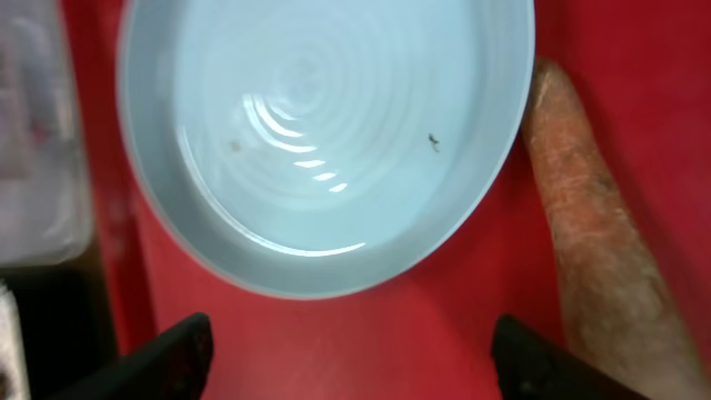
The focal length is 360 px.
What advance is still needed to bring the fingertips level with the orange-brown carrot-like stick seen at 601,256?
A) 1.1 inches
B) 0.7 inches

B

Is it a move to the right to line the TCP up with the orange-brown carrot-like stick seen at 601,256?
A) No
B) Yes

B

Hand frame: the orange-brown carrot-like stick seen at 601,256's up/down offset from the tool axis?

up by 0.5 inches

